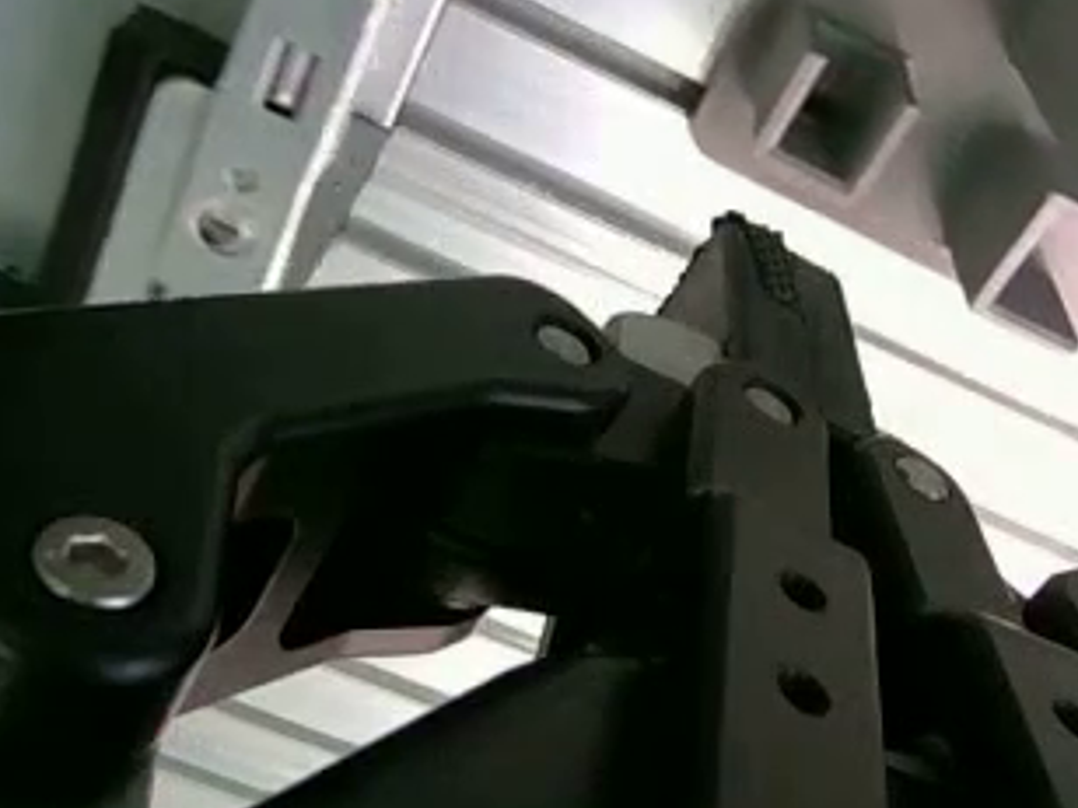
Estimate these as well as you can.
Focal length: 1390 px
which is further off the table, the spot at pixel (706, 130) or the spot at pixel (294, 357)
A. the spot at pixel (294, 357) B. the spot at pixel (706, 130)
A.

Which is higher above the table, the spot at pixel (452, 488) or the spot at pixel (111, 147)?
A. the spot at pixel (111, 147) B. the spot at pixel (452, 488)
B.

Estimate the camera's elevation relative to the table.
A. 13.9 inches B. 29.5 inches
A.

